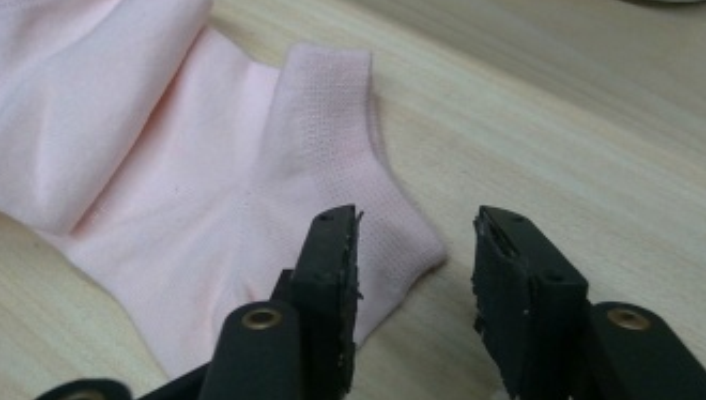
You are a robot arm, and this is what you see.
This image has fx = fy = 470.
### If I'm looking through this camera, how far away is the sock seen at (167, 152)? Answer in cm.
14.3 centimeters

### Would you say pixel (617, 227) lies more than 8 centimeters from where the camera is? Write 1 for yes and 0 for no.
1

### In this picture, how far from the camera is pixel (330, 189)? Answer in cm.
12.8 centimeters

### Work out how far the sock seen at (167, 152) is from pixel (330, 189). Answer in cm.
5.3 centimeters

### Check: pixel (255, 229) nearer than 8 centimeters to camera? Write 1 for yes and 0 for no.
0

